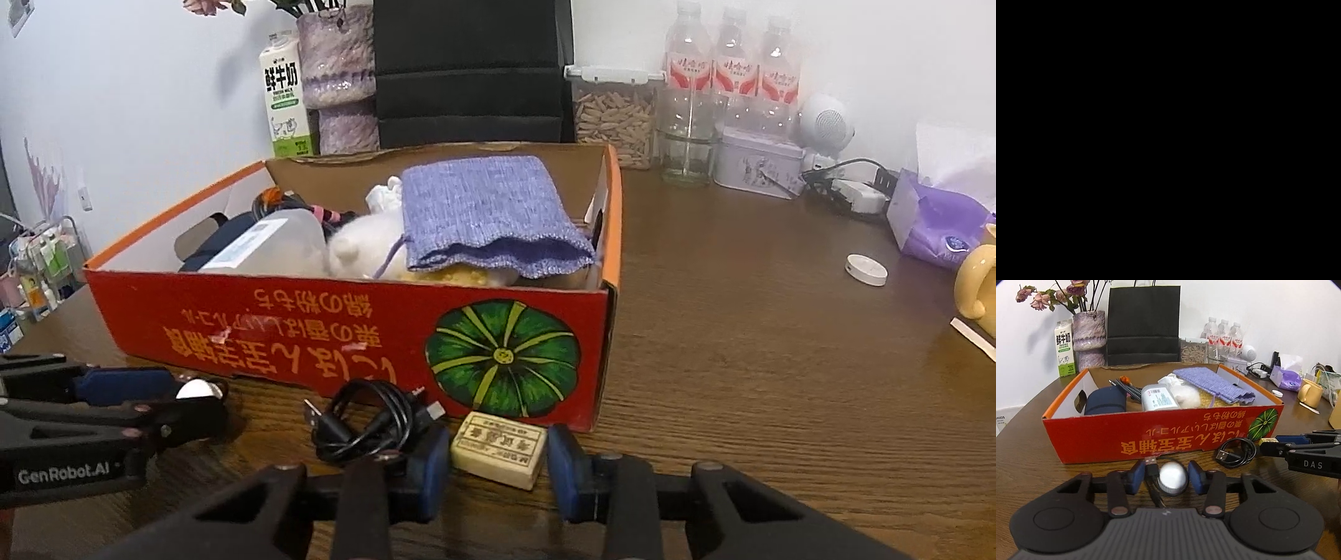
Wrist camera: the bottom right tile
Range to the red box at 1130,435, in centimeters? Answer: 17.0 centimeters
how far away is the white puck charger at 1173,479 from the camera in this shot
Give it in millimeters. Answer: 153 millimeters
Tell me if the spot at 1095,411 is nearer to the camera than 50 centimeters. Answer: Yes
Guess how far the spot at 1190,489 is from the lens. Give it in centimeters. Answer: 16.3 centimeters
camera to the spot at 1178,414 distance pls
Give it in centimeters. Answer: 16.6 centimeters
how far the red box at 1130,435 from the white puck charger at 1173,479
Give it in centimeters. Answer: 6.5 centimeters
